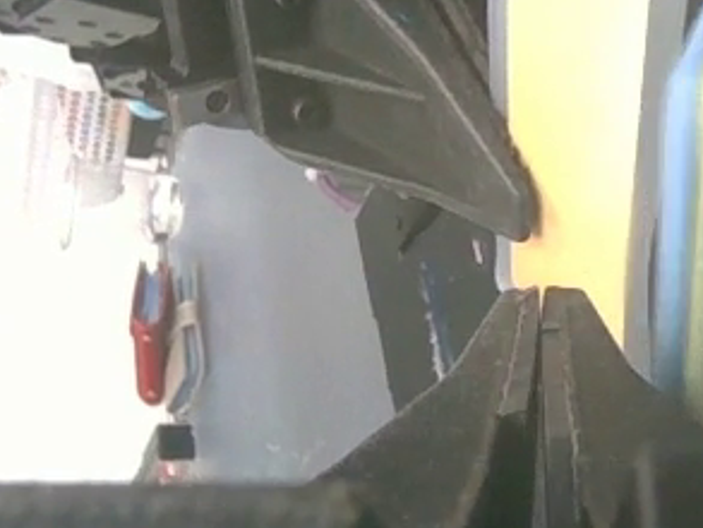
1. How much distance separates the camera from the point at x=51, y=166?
106.0cm
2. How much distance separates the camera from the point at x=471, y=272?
45.5cm
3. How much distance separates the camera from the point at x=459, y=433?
9.3cm
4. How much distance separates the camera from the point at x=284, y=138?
25.3cm
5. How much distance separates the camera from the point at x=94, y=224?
103.3cm
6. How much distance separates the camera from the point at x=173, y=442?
90.7cm
